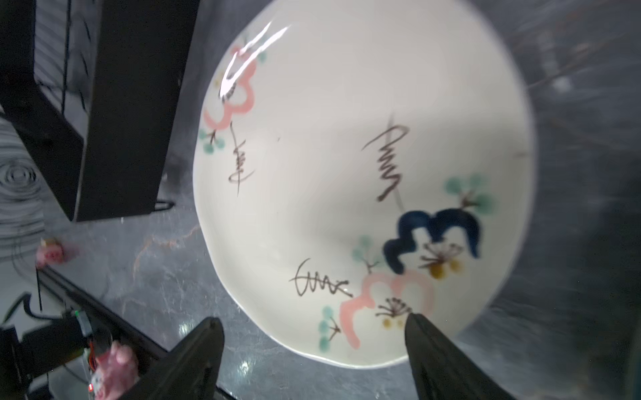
How much left-right adjustment before the fingers are lined up with the white plate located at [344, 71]?
1.9 cm right

At what distance from the camera does the white plate appear?
1. 2.9 cm 2. 1.4 cm 3. 12.8 cm 4. 6.1 cm
3

In the wrist cam view, is the white plate up or down from where the gripper points, and by how much?
1. 9.1 cm up 2. 9.1 cm down
1

